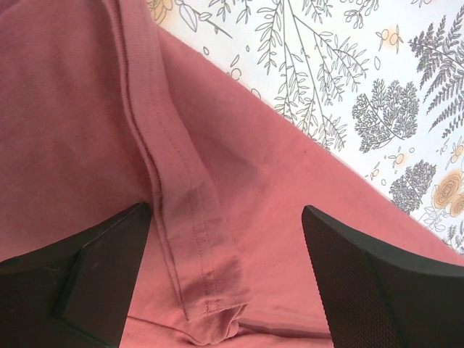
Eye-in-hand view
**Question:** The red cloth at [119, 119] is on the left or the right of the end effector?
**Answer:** left

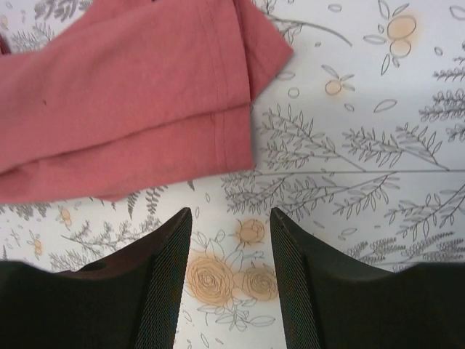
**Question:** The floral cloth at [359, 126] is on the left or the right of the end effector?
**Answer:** right

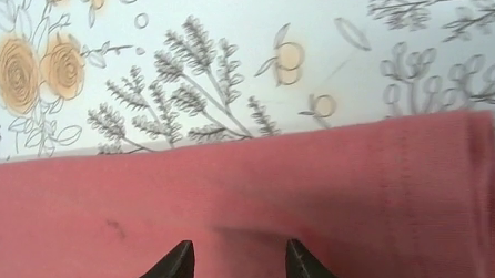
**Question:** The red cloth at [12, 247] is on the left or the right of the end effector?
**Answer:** left

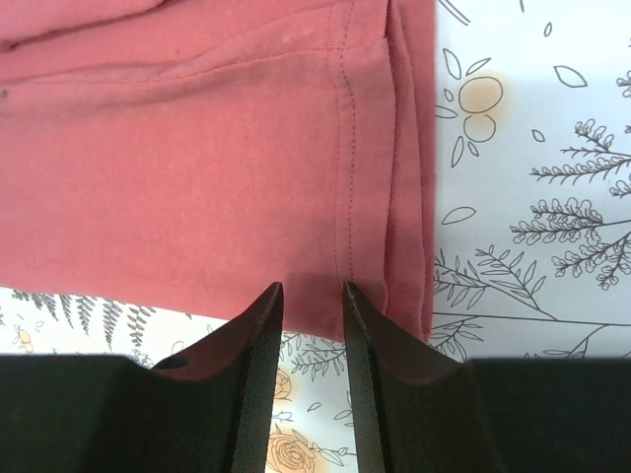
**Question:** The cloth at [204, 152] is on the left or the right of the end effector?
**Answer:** left

